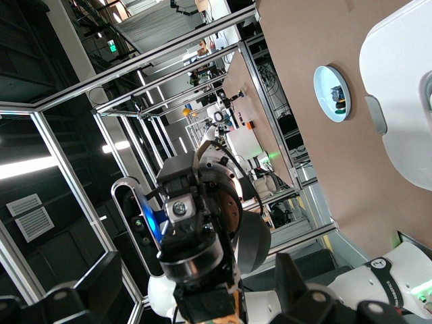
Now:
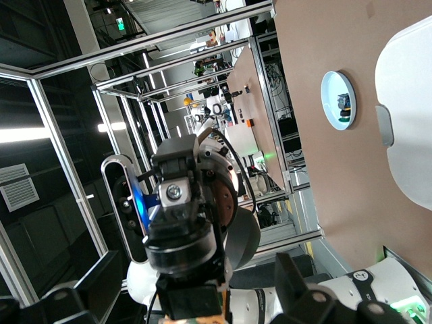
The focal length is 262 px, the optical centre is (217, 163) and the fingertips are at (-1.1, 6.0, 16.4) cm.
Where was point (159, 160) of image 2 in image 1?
[163, 181]
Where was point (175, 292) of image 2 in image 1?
[191, 298]
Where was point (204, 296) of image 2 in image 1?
[217, 299]
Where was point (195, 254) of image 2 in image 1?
[204, 262]
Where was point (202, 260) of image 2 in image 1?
[212, 266]
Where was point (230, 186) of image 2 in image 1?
[233, 194]
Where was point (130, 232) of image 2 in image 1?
[145, 249]
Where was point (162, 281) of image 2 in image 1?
[178, 290]
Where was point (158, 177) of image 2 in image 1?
[164, 195]
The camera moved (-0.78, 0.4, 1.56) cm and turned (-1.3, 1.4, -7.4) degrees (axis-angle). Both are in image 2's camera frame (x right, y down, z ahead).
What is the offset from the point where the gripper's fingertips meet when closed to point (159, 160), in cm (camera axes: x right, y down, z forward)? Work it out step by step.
Same point in image 1: (163, 181)
Lens distortion: small
Without the rotation = (163, 181) rotated by (1.3, -1.4, 7.4) degrees = (155, 168)
Disparity in y = 168 - 160 = 8 px, too small to triangulate
Depth by eye ≈ 18.9 cm
Right of the camera = (x - centre x) × depth / focal length = (159 - 217) × 18.9 / 262 = -4.2 cm
Down from the camera = (y - centre y) × depth / focal length = (160 - 163) × 18.9 / 262 = -0.2 cm
From the fingertips = (right, down, depth) - fingertips = (-4.2, -0.2, 18.9) - (-1.1, 6.0, 16.4) = (-3.1, -6.2, 2.5) cm
Would closing now pinch that exact spot? no
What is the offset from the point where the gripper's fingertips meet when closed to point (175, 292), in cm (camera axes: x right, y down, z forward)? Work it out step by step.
Same point in image 1: (191, 298)
Lens distortion: small
Without the rotation = (191, 298) rotated by (1.3, -1.4, 7.4) degrees = (168, 286)
Disparity in x = 168 - 175 = -7 px, too small to triangulate
Depth by eye ≈ 14.8 cm
Right of the camera = (x - centre x) × depth / focal length = (175 - 217) × 14.8 / 262 = -2.4 cm
Down from the camera = (y - centre y) × depth / focal length = (292 - 163) × 14.8 / 262 = 7.3 cm
From the fingertips = (right, down, depth) - fingertips = (-2.4, 7.3, 14.8) - (-1.1, 6.0, 16.4) = (-1.3, 1.3, -1.6) cm
Would closing now pinch that exact spot? maybe
